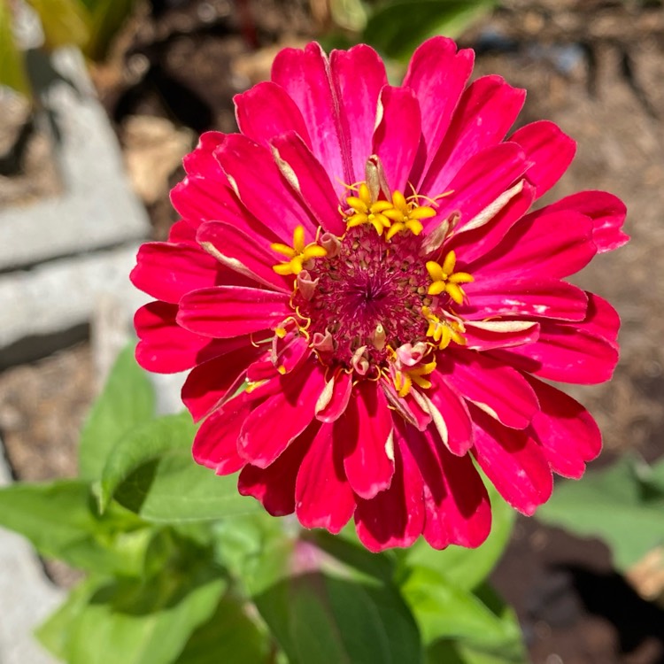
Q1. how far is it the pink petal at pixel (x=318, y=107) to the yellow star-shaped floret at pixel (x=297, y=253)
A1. A straight line from the pink petal at pixel (x=318, y=107) to the yellow star-shaped floret at pixel (x=297, y=253) would be 0.8 in long.

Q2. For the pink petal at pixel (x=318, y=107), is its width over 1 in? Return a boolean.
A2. false

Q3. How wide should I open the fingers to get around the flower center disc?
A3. The width across the flower center disc works out to 0.8 in.

